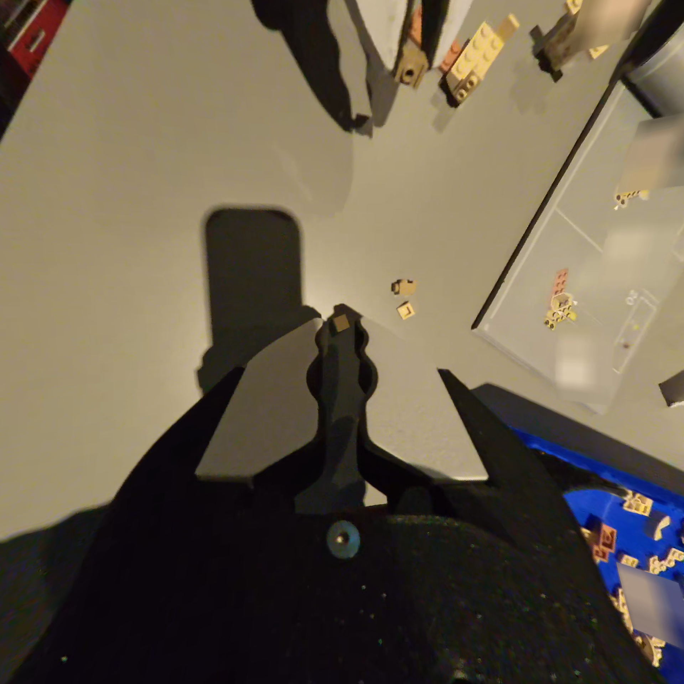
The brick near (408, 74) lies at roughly 11 cm from the camera.
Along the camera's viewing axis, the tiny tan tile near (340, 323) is 16 cm out.
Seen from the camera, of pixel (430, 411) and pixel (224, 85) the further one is pixel (224, 85).
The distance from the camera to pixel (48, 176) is 13 cm.
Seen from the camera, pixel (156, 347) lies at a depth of 15 cm.
